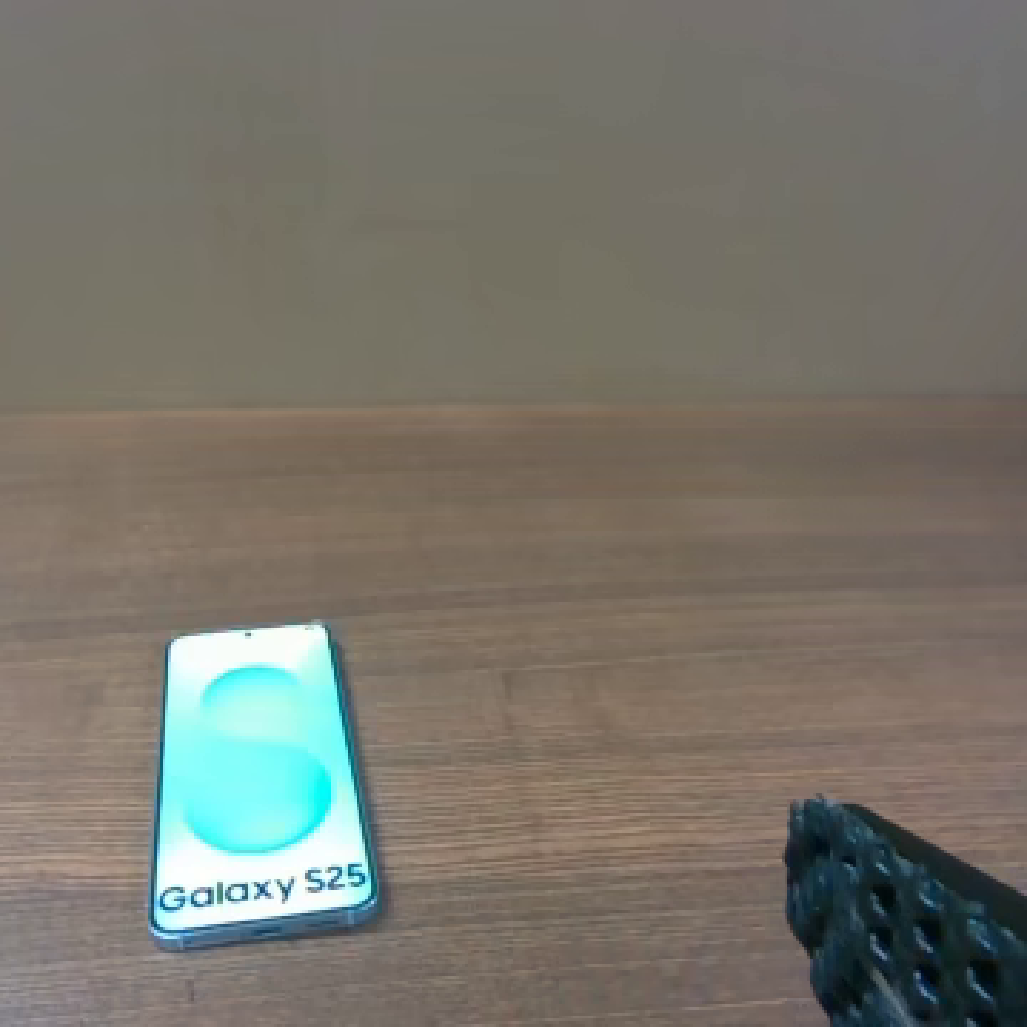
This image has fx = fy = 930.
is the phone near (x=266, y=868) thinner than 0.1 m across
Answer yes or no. Yes
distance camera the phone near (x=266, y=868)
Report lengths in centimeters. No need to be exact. About 29 cm
